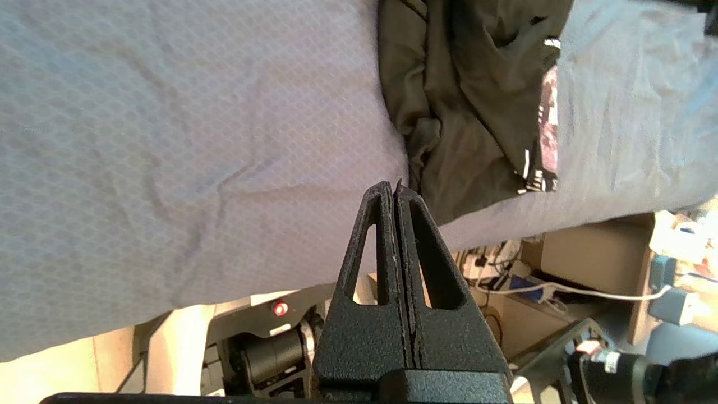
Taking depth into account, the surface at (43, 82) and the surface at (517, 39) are 15 inches apart.
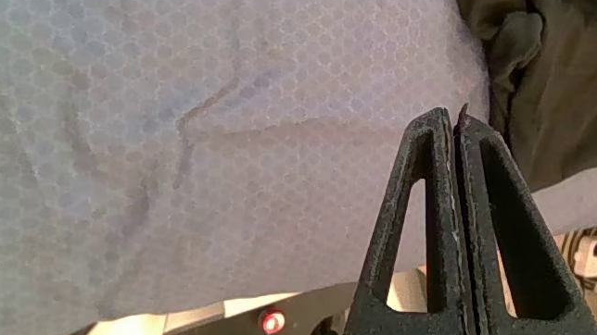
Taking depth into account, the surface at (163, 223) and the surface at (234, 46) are 3 inches apart.
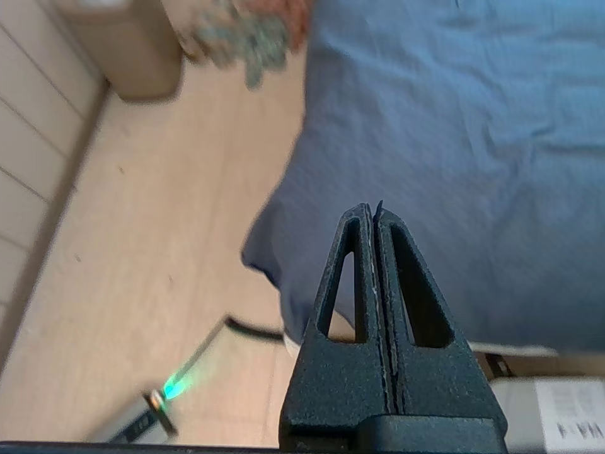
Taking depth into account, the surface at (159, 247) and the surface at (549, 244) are 34 inches apart.
